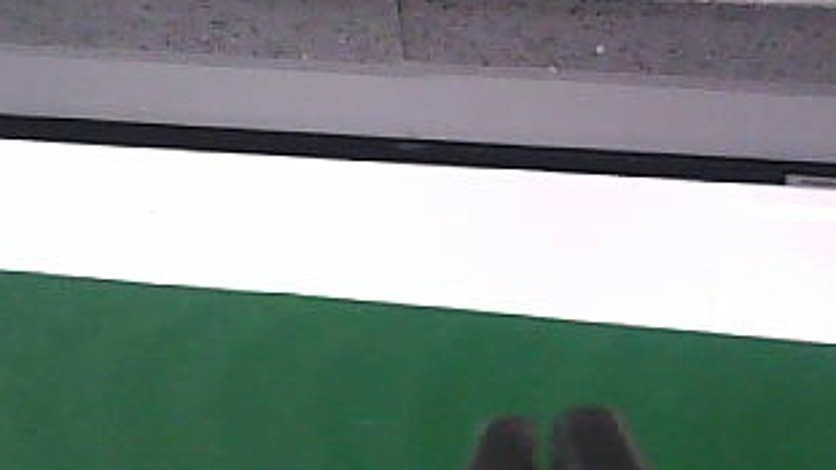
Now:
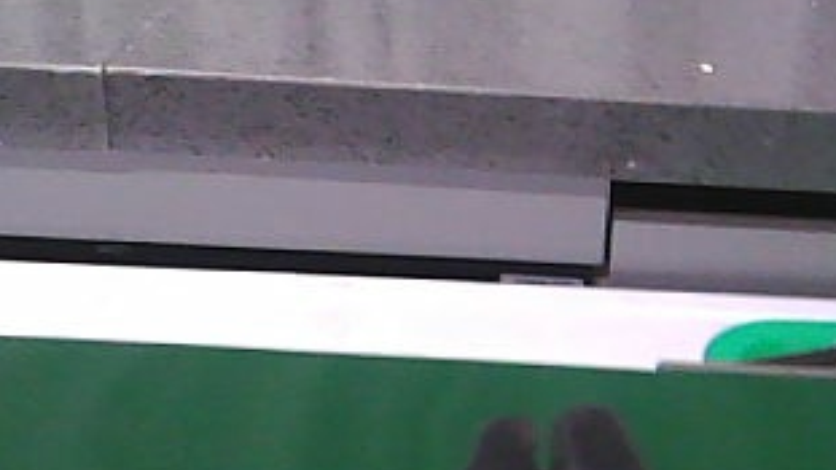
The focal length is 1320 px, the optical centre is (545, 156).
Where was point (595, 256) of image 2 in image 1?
out of view
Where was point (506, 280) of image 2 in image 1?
[791, 182]
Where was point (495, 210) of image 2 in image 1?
[782, 115]
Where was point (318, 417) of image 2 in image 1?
[630, 404]
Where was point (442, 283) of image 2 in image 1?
[727, 185]
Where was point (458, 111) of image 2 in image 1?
[745, 22]
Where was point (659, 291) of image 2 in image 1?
out of view
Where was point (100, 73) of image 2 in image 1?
out of view
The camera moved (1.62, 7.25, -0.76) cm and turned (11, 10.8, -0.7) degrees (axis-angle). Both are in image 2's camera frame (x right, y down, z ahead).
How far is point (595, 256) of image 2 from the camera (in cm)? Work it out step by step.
Match in image 1: out of view, so can't triangulate
Depth by eye ≈ 61.7 cm
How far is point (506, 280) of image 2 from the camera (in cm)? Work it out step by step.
Match in image 1: (791, 182)
Lens distortion: small
Corrected for the turn = (791, 182) rotated by (-11, -10.8, 0.7) degrees = (539, 439)
Shift in y = 439 - 280 = 159 px
Pixels from centre = 439 - 156 = 283 px
Depth = (focal length * move down - pixels from centre * move ahead) / shift = (1320 * 7.25 - 283 * (-0.76)) / 159 = (9570 - (-215.08)) / 159 = 9785.08 / 159 = 61.5 cm
